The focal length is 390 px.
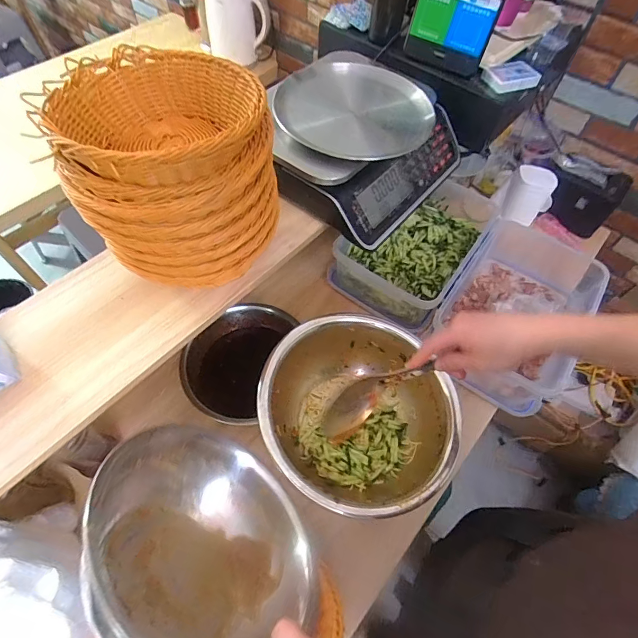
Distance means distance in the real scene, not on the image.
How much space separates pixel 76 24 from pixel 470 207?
1892 millimetres

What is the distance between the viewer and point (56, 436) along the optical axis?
1.419 feet

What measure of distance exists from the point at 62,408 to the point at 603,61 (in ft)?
3.765

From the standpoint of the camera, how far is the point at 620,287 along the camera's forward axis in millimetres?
1082

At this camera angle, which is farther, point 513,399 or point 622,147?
point 622,147

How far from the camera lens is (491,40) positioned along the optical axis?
666 mm

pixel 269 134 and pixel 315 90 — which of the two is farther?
pixel 315 90

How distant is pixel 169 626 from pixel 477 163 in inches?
40.99

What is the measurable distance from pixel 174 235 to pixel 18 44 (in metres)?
2.141

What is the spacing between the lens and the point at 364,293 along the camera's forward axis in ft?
2.699

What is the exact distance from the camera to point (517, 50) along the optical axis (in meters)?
0.699

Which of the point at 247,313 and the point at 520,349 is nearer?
the point at 520,349

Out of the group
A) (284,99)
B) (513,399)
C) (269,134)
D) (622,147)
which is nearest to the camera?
(269,134)

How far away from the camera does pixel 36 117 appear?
34.2 cm

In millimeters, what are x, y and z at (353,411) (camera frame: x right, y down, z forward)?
(44, 118, 501)

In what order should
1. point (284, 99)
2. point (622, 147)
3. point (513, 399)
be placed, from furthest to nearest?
point (622, 147)
point (513, 399)
point (284, 99)

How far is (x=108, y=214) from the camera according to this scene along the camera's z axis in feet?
1.234

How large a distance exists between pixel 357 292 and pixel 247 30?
3.086ft

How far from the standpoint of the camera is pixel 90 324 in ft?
1.685

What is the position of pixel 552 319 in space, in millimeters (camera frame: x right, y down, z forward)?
(243, 1, 410)

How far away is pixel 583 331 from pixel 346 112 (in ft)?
1.537

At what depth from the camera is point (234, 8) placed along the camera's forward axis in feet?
3.756

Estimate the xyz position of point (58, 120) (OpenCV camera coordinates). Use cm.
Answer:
(-24.8, -18.9, 37.4)
